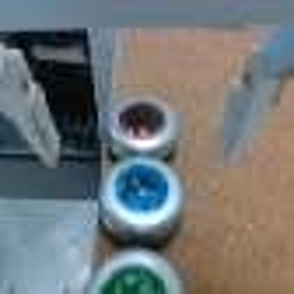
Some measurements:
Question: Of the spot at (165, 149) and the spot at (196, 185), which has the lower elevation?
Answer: the spot at (196, 185)

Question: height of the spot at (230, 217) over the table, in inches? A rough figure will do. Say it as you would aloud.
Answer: zero inches

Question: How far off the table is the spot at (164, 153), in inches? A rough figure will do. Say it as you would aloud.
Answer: one inch

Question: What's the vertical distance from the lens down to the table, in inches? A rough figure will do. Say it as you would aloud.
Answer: eleven inches

